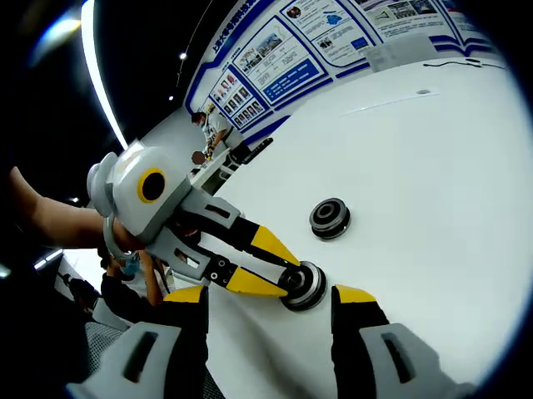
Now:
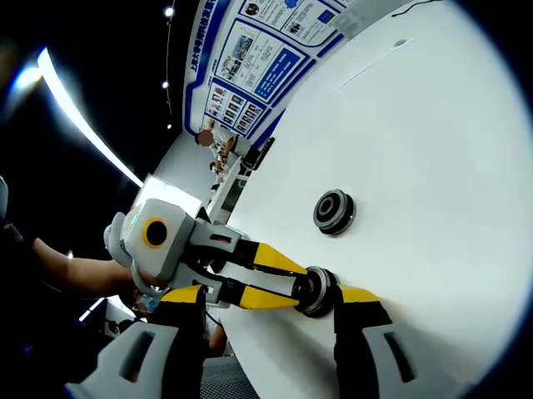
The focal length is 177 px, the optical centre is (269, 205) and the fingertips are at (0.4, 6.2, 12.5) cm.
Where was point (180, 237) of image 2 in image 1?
[173, 198]
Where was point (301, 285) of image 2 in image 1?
[290, 277]
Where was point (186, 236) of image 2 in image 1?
[179, 199]
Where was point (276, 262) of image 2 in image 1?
[274, 248]
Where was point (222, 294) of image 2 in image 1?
[208, 272]
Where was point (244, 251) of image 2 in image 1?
[241, 230]
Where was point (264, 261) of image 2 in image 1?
[262, 244]
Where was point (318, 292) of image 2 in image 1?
[308, 287]
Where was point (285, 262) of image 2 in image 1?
[282, 250]
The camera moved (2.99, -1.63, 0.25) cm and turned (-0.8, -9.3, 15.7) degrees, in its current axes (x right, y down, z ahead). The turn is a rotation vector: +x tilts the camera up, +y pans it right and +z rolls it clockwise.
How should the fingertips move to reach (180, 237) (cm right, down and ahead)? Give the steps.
Same point in image 1: (173, 198)
Lens distortion: too large to triangulate
Estimated depth ≈ 14.1 cm
Right of the camera ≈ -8.0 cm
Down from the camera ≈ 2.8 cm
From the fingertips = (right, down, depth) − fingertips = (-8.0, 2.8, 14.1) − (0.4, 6.2, 12.5) = (-8.4, -3.4, 1.6) cm
Between the fingers? no
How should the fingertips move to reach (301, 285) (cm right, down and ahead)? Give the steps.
Same point in image 1: (290, 277)
Lens distortion: small
With the camera's turn undone = (290, 277) rotated by (0.8, 9.3, -15.7) degrees = (339, 264)
Shift in x = 339 − 301 = 38 px
Pixels from centre = 339 − 269 = 70 px
Depth = (focal length × move right − pixels from centre × move ahead) ÷ shift = (177 × 2.99 − 70 × 0.25) ÷ 38 = (529.23 − 17.5) ÷ 38 = 511.73 ÷ 38 = 13.5 cm
Right of the camera ≈ 2.6 cm
Down from the camera ≈ 6.7 cm
From the fingertips = (right, down, depth) − fingertips = (2.6, 6.7, 13.5) − (0.4, 6.2, 12.5) = (2.2, 0.5, 1.0) cm
Between the fingers? maybe
